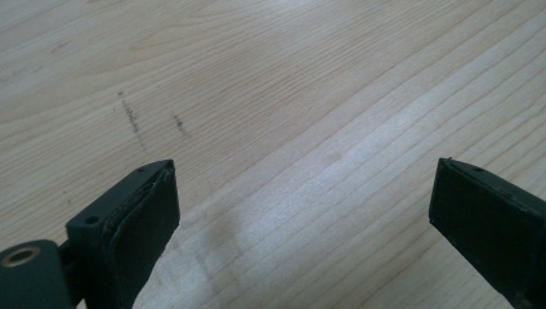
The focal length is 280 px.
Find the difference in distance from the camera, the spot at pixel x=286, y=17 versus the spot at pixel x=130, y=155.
around 1.0 inches
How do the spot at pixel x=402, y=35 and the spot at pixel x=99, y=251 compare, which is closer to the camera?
the spot at pixel x=99, y=251
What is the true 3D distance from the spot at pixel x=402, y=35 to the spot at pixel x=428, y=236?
around 4.3 inches
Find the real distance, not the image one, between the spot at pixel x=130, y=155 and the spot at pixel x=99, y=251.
around 3.6 inches
